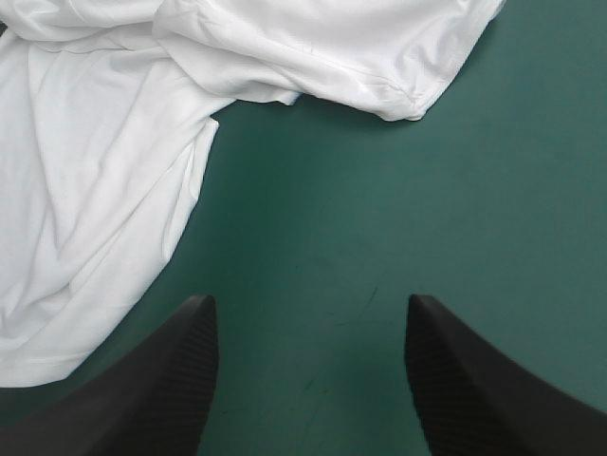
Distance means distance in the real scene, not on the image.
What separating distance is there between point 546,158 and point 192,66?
0.309 meters

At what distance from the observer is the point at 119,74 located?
0.446 m

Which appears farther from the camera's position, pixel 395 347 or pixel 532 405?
pixel 395 347

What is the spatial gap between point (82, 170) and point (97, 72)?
9.8 centimetres

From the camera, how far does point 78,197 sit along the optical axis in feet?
1.389

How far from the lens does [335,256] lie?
0.384 m

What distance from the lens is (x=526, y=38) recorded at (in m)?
0.418

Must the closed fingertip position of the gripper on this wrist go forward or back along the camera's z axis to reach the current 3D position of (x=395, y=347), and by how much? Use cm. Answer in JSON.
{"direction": "forward", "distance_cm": 23.8}

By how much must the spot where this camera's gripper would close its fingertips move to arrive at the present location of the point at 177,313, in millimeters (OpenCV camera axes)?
(-30, -8, -15)

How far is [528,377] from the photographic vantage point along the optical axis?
0.081m

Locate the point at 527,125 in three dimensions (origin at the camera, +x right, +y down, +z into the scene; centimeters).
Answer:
(18.8, -6.7, 39.5)

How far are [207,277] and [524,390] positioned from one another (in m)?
0.340

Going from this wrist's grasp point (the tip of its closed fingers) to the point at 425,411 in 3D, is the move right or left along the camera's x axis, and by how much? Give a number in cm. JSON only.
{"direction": "right", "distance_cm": 2.6}

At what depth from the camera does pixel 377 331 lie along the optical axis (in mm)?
365

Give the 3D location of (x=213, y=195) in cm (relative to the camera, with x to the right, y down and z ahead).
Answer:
(-7.8, -0.9, 41.3)

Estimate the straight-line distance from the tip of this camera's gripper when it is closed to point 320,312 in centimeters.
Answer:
25.7

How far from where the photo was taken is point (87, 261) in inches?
15.99

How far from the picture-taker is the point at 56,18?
0.445 meters

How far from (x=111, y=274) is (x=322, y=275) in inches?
6.89

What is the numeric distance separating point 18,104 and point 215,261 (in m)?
0.261

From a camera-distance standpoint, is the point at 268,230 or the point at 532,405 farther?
the point at 268,230

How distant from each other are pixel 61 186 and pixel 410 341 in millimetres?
397

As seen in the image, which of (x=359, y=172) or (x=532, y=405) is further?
(x=359, y=172)

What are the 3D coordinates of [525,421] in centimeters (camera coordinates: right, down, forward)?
(3.2, 3.1, 6.7)

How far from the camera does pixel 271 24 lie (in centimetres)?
40.3
